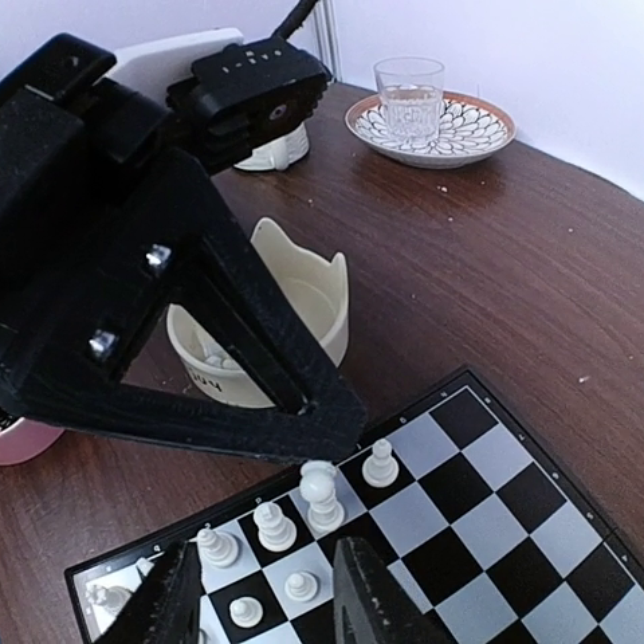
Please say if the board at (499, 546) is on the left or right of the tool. right
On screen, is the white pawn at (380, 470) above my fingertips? yes
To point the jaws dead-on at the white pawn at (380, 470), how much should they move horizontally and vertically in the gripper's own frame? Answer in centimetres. right: 6.1 centimeters, down: 7.6 centimeters
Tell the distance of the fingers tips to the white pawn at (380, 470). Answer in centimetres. roughly 14.8 centimeters
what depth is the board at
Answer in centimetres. roughly 19.0 centimeters
